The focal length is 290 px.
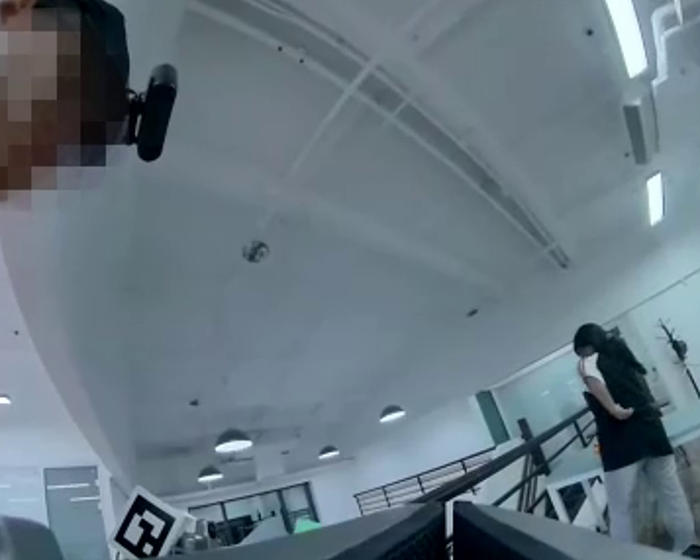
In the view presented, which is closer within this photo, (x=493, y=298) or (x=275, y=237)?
(x=275, y=237)

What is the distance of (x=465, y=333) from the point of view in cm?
533.6

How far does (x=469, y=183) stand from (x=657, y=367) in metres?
3.69

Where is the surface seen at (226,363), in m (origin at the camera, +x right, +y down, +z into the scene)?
(-1.811, 1.103, 4.262)

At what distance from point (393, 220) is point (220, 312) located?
214.1cm

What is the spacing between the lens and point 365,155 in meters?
2.49

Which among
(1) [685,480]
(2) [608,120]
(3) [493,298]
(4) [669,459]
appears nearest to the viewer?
(4) [669,459]

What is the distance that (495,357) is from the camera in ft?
15.54

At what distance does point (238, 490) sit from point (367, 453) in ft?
9.94

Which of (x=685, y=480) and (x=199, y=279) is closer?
(x=685, y=480)

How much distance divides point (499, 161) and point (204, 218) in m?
2.64

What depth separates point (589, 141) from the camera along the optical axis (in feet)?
7.86

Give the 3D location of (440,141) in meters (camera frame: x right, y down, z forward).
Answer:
(0.691, -1.203, 2.450)

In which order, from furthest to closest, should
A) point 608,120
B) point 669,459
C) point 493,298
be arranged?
point 493,298 → point 608,120 → point 669,459

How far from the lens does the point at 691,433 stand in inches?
26.37

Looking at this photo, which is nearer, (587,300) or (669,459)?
(669,459)

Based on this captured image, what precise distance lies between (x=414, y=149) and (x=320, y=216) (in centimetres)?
100.4

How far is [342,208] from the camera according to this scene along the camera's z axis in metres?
2.86

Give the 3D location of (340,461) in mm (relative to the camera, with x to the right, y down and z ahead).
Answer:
(-403, 3710, 5587)

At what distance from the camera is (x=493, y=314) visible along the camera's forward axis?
16.380ft

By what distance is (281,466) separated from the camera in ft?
18.18

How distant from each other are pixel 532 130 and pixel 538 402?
418.7cm

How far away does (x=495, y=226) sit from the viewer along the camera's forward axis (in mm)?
3394
